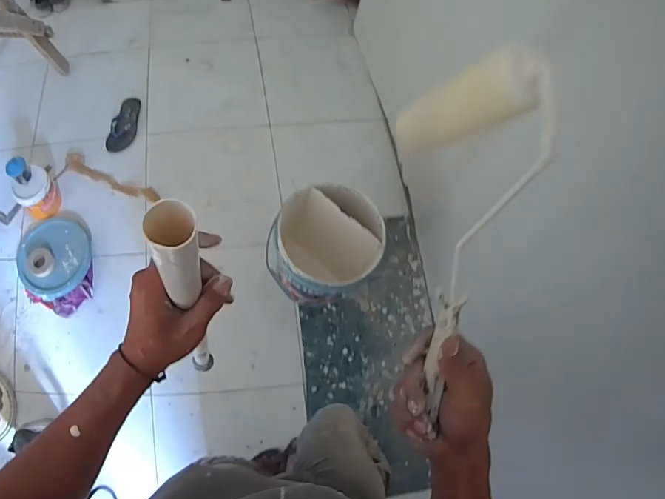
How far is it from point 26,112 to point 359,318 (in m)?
1.65

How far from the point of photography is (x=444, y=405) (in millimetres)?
384

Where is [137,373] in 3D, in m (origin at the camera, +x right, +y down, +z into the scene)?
(-0.176, 0.122, 0.390)

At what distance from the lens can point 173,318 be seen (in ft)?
1.24

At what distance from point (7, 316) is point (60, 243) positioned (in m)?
0.36

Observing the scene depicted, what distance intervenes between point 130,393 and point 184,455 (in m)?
1.12

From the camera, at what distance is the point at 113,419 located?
0.38 meters

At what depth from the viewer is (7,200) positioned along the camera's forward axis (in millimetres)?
1458

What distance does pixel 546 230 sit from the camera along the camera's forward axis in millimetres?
1050

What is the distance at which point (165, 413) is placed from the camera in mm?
1363

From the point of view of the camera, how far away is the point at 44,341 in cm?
134.7

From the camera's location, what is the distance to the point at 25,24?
48.93 inches

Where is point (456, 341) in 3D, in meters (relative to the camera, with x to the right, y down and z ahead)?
(0.108, 0.079, 0.375)

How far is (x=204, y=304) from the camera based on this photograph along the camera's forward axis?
38.6 cm

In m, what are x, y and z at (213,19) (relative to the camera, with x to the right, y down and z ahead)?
(-0.545, -1.120, 1.963)
